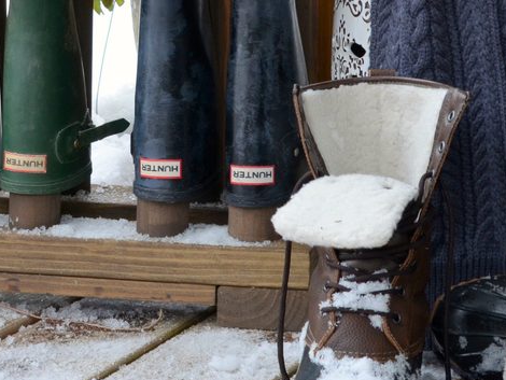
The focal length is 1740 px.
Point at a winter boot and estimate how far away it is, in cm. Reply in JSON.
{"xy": [364, 254], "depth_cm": 152.8}
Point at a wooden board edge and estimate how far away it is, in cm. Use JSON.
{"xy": [259, 308], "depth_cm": 177.9}
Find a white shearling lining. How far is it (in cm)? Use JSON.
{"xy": [375, 128], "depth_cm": 160.1}
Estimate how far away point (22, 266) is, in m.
1.80
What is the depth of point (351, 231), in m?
1.46
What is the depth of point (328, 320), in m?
1.53
